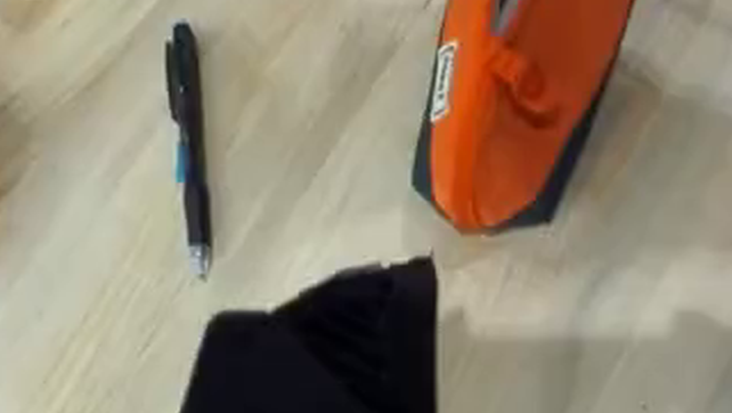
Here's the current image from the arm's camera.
Q1. Based on this photo, what's the distance between the bag near (x=541, y=17) and the spot at pixel (x=115, y=398) (millimeters)?
A1. The real-world distance between the bag near (x=541, y=17) and the spot at pixel (x=115, y=398) is approximately 283 millimetres.

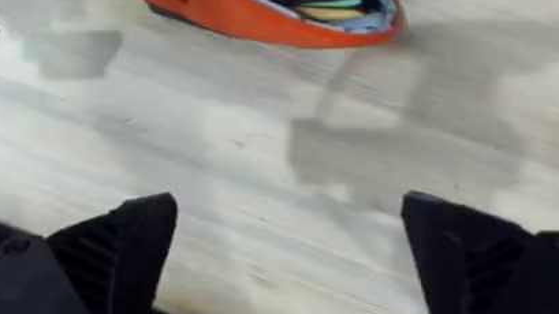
Q2. Based on this photo, what's the distance between the spot at pixel (x=133, y=44) and the bag near (x=238, y=0) (millimeters)?
A2. The real-world distance between the spot at pixel (x=133, y=44) and the bag near (x=238, y=0) is approximately 158 millimetres.

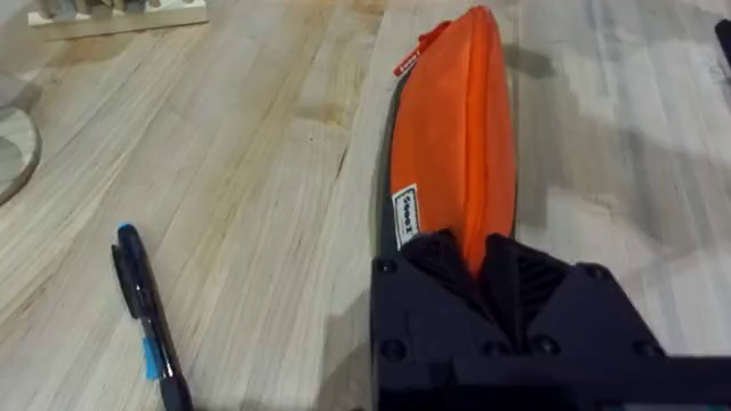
Q3. Based on this photo, what's the distance between the pouch near (x=451, y=137) and the spot at pixel (x=239, y=191) (millimeters)?
A3. The real-world distance between the pouch near (x=451, y=137) and the spot at pixel (x=239, y=191) is approximately 148 millimetres.

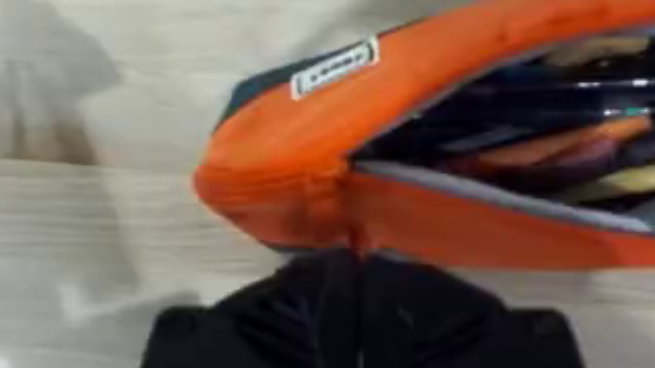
Q4. Based on this photo, what's the distance between the bag near (x=304, y=162) and the spot at pixel (x=577, y=168) (millimeters)?
A4. The real-world distance between the bag near (x=304, y=162) and the spot at pixel (x=577, y=168) is approximately 110 millimetres.

